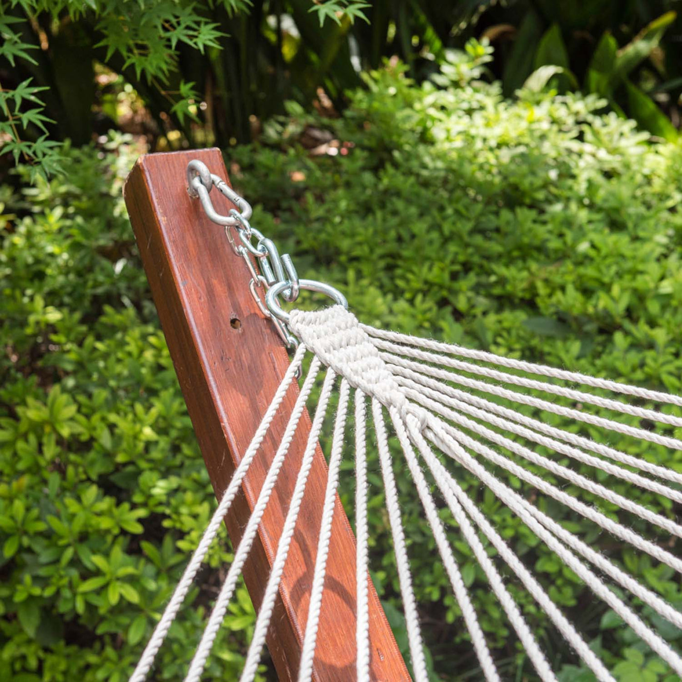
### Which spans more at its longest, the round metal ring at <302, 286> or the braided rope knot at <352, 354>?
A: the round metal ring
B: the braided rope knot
B

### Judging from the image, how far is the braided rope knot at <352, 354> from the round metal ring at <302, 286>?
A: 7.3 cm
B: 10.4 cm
A

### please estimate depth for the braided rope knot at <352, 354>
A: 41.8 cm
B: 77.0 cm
B

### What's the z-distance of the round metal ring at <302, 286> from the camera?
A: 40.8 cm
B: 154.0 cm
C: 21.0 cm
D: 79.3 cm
D

